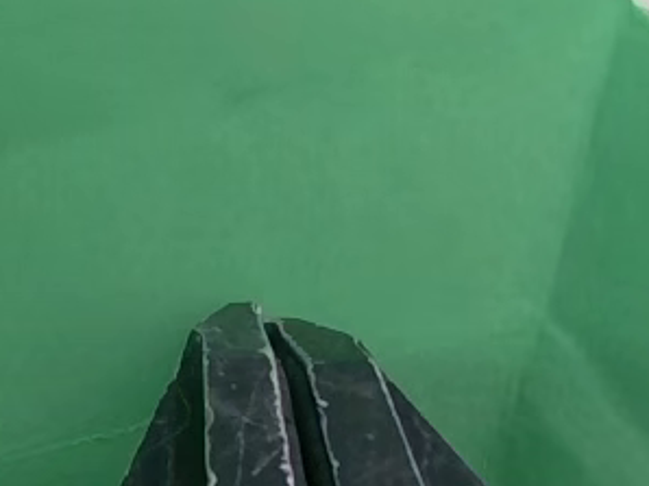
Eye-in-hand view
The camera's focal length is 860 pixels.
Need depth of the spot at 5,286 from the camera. 10.0 centimeters
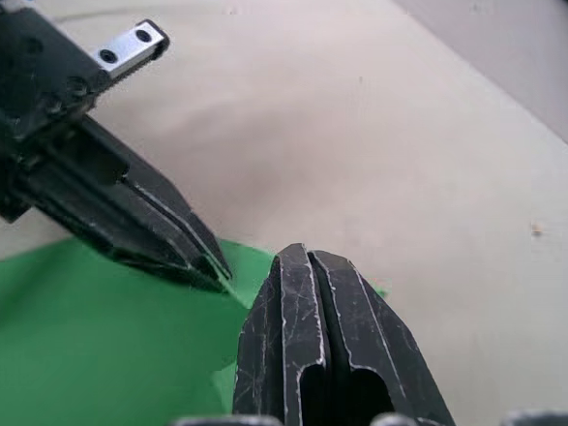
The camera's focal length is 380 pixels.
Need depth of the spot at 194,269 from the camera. 12.9 centimeters
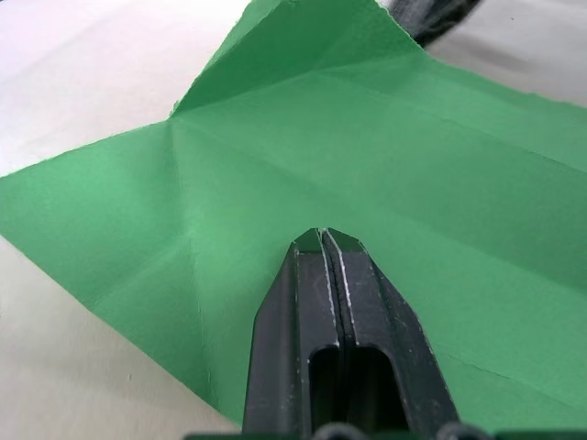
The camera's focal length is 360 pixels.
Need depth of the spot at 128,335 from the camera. 8.6 centimeters
